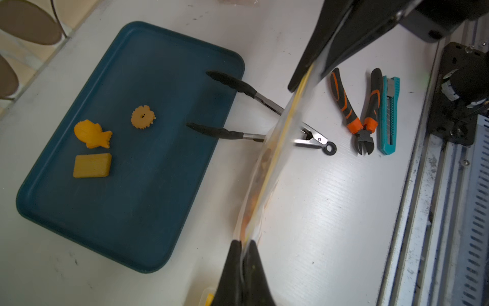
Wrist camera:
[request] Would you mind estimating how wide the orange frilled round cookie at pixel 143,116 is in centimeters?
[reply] Around 3.9 cm, I'd say.
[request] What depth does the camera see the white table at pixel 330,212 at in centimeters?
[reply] 27.5 cm, roughly.
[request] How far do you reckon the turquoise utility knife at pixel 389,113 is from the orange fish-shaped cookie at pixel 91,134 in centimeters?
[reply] Looks like 52.3 cm.
